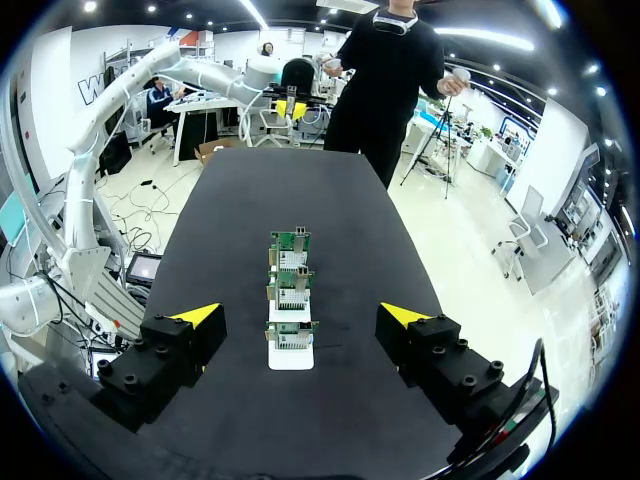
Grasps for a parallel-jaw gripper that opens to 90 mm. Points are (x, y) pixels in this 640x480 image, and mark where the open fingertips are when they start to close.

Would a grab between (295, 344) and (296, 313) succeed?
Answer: Yes

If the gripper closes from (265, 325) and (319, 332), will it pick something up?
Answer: Yes

